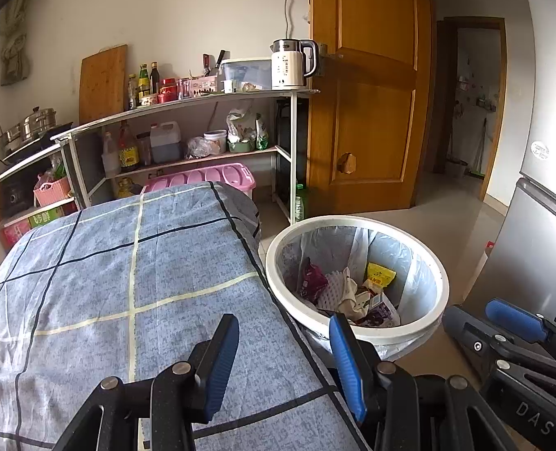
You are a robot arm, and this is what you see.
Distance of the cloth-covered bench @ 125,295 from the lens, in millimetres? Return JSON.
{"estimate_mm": 259}
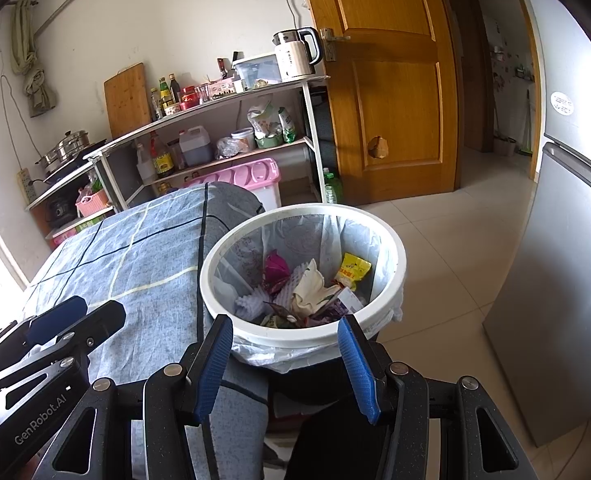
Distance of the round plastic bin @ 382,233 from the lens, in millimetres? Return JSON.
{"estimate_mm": 308}
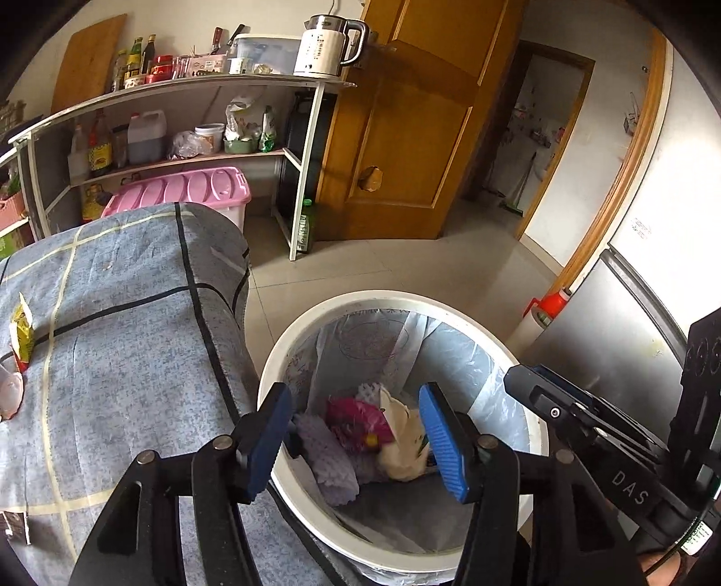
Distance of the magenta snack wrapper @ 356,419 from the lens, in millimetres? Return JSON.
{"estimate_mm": 234}
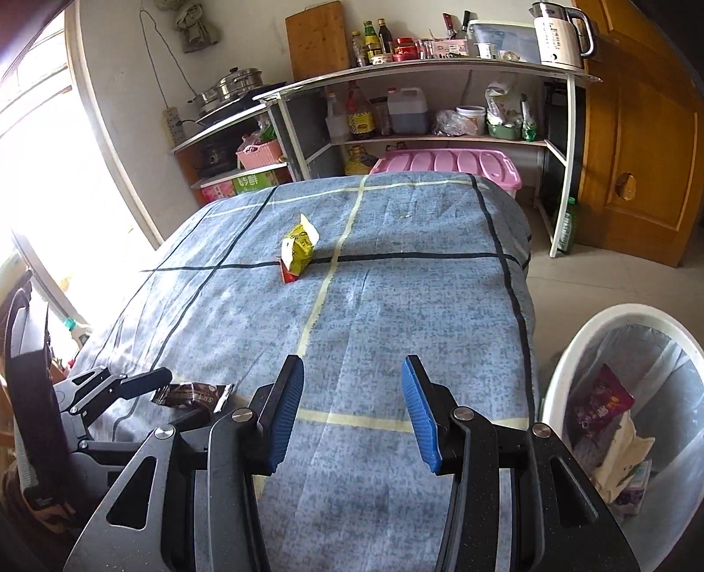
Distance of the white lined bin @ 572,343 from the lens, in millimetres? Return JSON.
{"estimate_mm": 138}
